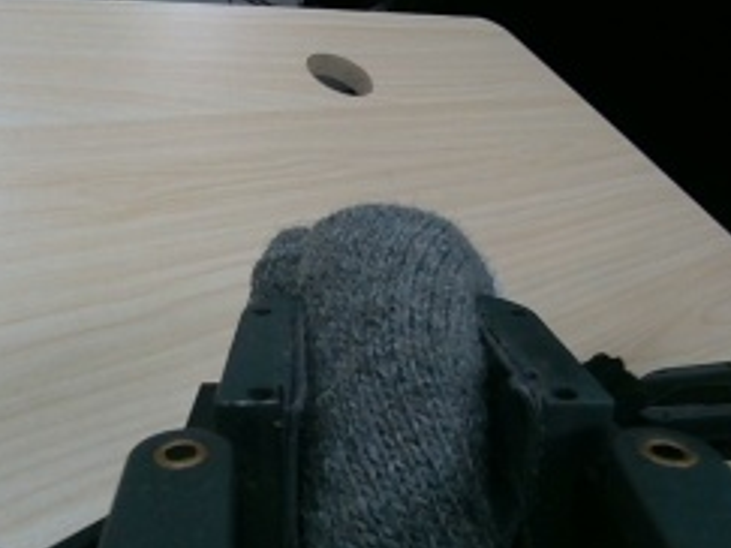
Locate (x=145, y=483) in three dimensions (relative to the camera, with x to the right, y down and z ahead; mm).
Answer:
(-22, 21, 65)

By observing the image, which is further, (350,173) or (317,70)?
(317,70)

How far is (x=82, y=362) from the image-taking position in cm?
23.6

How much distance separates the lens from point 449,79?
52.2 centimetres

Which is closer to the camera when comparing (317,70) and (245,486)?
(245,486)

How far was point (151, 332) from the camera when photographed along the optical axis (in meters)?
0.257

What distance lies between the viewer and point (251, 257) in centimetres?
30.8

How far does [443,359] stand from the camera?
9.1cm

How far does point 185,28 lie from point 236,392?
402 mm

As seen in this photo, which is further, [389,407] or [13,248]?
[13,248]

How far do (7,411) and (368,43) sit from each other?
0.395m

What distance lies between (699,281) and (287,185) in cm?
29.5

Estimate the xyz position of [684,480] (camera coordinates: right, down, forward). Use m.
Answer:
(0.032, 0.021, 0.066)

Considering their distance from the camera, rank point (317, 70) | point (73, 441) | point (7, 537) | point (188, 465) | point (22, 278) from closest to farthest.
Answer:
point (188, 465) → point (7, 537) → point (73, 441) → point (22, 278) → point (317, 70)

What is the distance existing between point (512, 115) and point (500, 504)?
47.4 centimetres

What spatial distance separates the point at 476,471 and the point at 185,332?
20.0cm

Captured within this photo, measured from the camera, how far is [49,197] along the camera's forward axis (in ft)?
0.931

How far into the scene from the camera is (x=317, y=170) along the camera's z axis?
1.232ft

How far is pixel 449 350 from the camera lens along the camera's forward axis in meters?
0.092

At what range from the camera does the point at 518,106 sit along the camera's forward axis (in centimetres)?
53.9

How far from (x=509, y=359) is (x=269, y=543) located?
0.039 meters

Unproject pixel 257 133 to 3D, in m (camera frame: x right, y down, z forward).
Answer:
(-0.063, -0.080, 0.377)

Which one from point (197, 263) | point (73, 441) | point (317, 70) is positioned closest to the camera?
point (73, 441)
